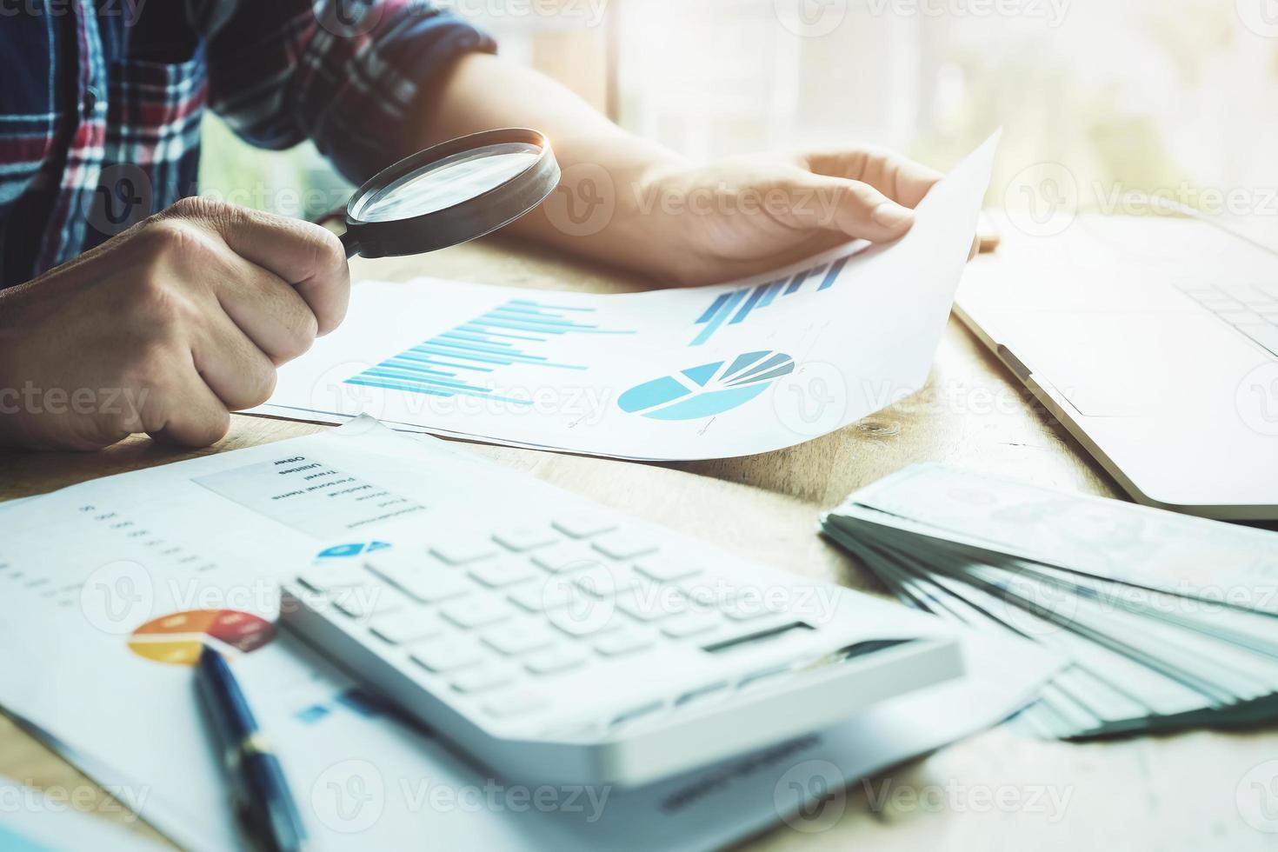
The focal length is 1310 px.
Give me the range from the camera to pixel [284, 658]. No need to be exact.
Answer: 13 inches.
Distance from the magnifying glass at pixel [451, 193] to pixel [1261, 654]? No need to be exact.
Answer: 12 inches.
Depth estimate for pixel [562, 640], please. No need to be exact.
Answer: 12 inches.
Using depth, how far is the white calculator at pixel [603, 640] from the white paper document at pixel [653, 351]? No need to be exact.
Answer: 9 inches.
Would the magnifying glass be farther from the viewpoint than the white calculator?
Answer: Yep.
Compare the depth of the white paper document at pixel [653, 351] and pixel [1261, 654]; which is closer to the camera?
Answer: Pixel [1261, 654].
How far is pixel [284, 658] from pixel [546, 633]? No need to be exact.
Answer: 3 inches.
